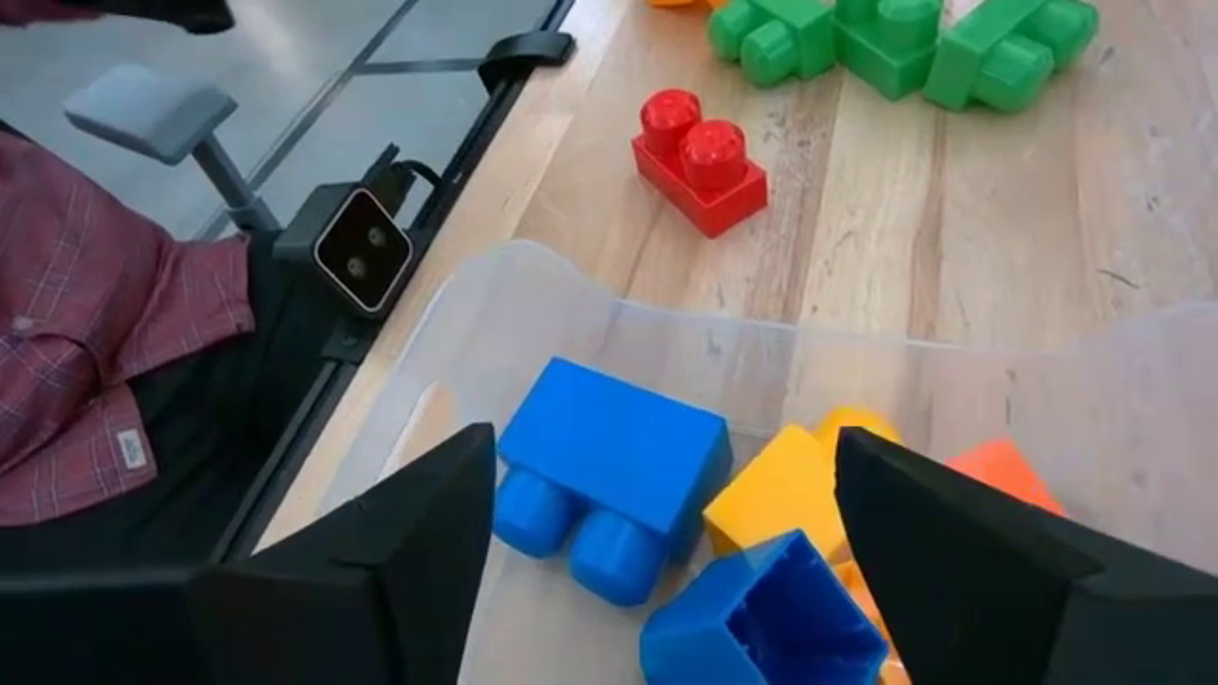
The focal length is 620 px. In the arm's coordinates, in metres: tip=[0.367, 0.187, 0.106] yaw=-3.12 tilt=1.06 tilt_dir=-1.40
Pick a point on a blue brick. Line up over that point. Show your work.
Blue brick: pixel (613, 463)
Spot straight below the gripper: (718, 565)
Offset right in the picture ≈ -0.026 m
Offset up in the picture ≈ 0.033 m
Picture right, in the arm's axes = (cos(yaw), sin(yaw)) = (cos(-3.12), sin(-3.12)) = (-1.000, -0.022)
Picture up, in the arm's axes = (-sin(yaw), cos(yaw)) = (0.022, -1.000)
Move = offset right × picture right + offset up × picture up = -0.026 × (-1.000, -0.022) + 0.033 × (0.022, -1.000) = (0.027, -0.032) m
Target = tip + move = (0.367, 0.187) + (0.027, -0.032) = (0.394, 0.155) m
Length of the move = √(0.027² + (-0.032)²) = 0.042 m
Lined up before moving (within 0.02 m)? 0.042 ≥ 0.02, so no
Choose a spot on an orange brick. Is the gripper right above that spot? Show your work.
Orange brick: pixel (790, 499)
Spot straight below the gripper: (718, 565)
Offset right in the picture ≈ 0.020 m
Offset up in the picture ≈ 0.017 m
Picture right, in the arm's axes = (cos(yaw), sin(yaw)) = (cos(-3.12), sin(-3.12)) = (-1.000, -0.022)
Picture up, in the arm's axes = (-sin(yaw), cos(yaw)) = (0.022, -1.000)
Move = offset right × picture right + offset up × picture up = 0.020 × (-1.000, -0.022) + 0.017 × (0.022, -1.000) = (-0.020, -0.017) m
Target = tip + move = (0.367, 0.187) + (-0.020, -0.017) = (0.347, 0.170) m
Length of the move = √((-0.020)² + (-0.017)²) = 0.026 m
Lined up (within 0.02 m)? 0.026 ≥ 0.02, so no
